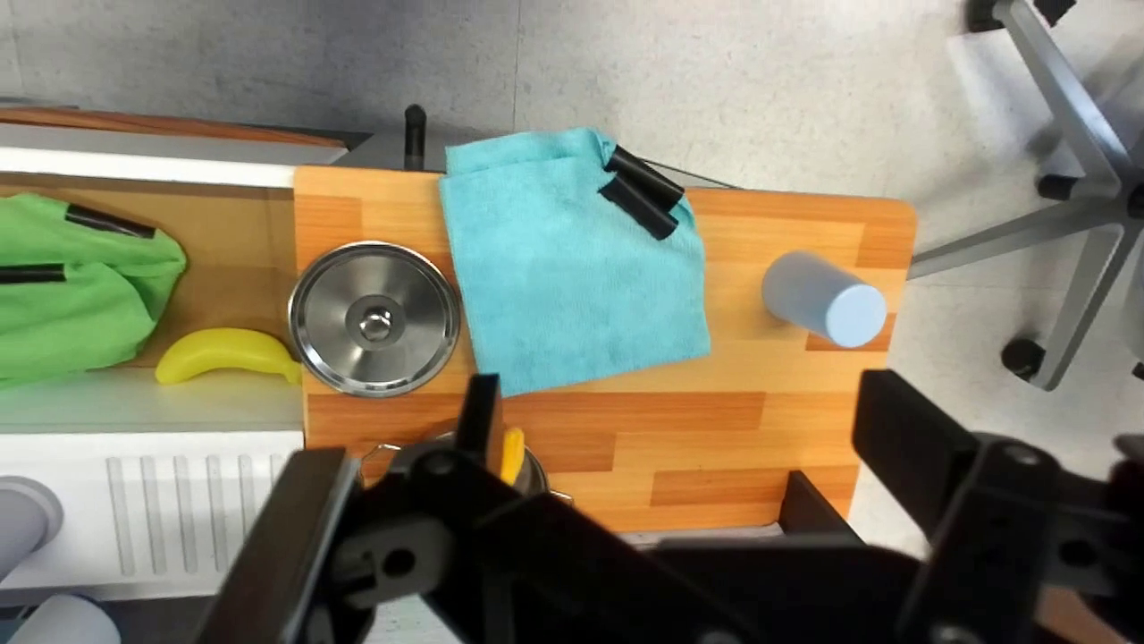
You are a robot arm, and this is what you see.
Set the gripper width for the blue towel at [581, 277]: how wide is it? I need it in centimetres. 15.6 cm
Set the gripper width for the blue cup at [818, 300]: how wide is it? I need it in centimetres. 4.2 cm
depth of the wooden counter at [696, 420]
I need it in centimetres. 48.3 cm
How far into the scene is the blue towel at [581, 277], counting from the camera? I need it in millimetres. 424 mm
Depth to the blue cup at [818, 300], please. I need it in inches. 15.9 in
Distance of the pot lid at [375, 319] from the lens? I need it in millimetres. 405 mm
